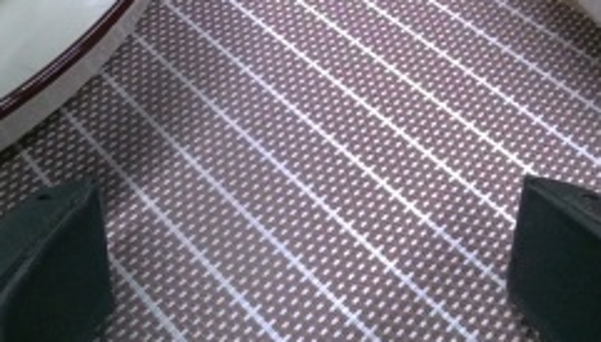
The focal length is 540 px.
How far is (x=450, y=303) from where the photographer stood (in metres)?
0.104

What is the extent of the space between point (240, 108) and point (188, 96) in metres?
0.013

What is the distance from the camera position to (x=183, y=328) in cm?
9.8

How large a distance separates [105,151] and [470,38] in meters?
0.092

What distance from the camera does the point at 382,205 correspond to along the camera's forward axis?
0.373ft

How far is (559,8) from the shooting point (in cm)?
14.6

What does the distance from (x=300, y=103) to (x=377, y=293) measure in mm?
46

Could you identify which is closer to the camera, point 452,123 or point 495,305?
point 495,305

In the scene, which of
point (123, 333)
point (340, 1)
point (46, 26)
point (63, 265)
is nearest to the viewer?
point (63, 265)

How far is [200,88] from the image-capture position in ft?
0.412

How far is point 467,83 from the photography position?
0.131 m

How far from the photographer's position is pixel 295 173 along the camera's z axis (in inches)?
4.57

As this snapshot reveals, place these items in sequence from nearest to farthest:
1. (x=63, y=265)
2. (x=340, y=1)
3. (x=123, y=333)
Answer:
(x=63, y=265) → (x=123, y=333) → (x=340, y=1)

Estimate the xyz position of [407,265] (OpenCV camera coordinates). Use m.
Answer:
(0.021, 0.019, 0.108)

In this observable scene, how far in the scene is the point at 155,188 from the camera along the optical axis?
4.40 inches

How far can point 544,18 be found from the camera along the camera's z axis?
144 mm

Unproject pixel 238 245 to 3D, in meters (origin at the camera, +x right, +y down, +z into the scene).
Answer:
(-0.013, 0.015, 0.107)

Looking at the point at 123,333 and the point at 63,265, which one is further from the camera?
the point at 123,333

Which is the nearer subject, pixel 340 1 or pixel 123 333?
pixel 123 333

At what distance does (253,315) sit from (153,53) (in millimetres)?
68

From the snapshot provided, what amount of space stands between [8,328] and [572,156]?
11.5 centimetres

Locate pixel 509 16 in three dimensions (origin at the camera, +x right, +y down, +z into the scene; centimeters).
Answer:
(5.3, -4.0, 14.4)

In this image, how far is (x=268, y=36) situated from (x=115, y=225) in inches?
2.37
